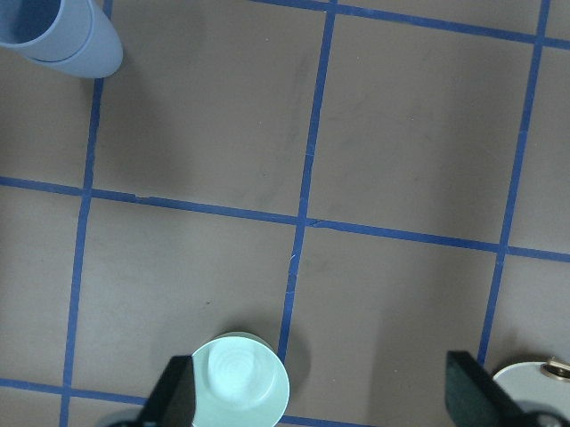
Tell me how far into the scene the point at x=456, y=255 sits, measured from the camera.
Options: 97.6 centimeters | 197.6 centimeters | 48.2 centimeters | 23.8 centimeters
48.2 centimeters
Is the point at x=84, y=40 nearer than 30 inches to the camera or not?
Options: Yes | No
Yes
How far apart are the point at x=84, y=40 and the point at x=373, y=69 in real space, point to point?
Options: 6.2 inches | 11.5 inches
11.5 inches
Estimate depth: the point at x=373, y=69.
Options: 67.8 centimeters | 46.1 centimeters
46.1 centimeters
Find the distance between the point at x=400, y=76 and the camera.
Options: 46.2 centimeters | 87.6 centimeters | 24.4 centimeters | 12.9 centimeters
46.2 centimeters
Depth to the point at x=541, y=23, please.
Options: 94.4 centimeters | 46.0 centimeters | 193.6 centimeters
46.0 centimeters
